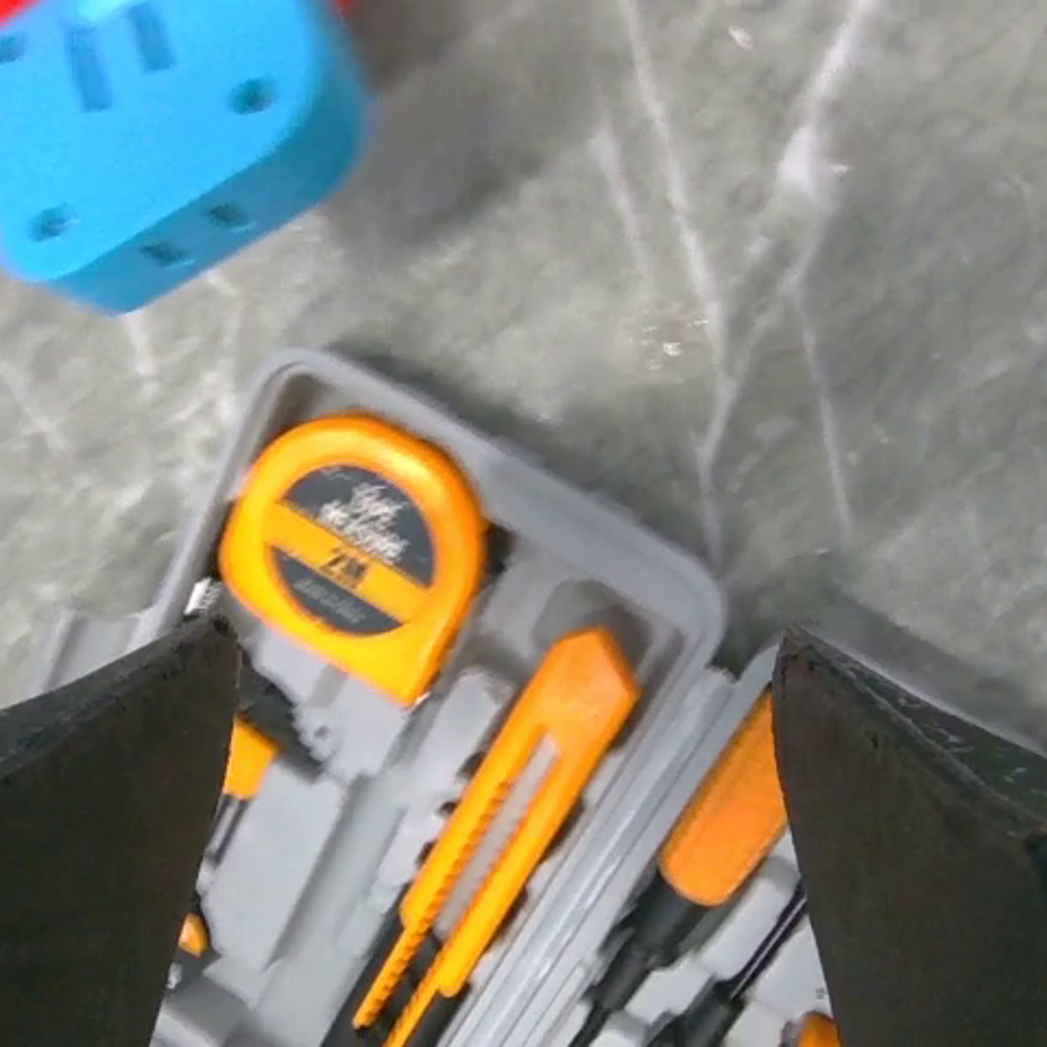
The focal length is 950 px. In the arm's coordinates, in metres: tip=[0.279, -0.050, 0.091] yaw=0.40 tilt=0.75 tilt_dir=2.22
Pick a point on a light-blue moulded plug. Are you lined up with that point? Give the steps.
Light-blue moulded plug: pixel (162, 114)
Going straight down, the gripper lands at: (580, 561)
Offset right in the picture ≈ -0.054 m
Offset up in the picture ≈ 0.082 m
Picture right, in the arm's axes = (cos(yaw), sin(yaw)) = (cos(0.40), sin(0.40)) = (0.921, 0.389)
Picture up, in the arm's axes = (-sin(yaw), cos(yaw)) = (-0.389, 0.921)
Move = offset right * picture right + offset up * picture up = -0.054 * (0.921, 0.389) + 0.082 * (-0.389, 0.921) = (-0.082, 0.055) m
Goal = tip + move = (0.279, -0.050) + (-0.082, 0.055) = (0.197, 0.005) m
Distance to move = sqrt((-0.082)^2 + 0.055^2) = 0.099 m
Lined up (within 0.02 m)? 0.099 >= 0.02, so no
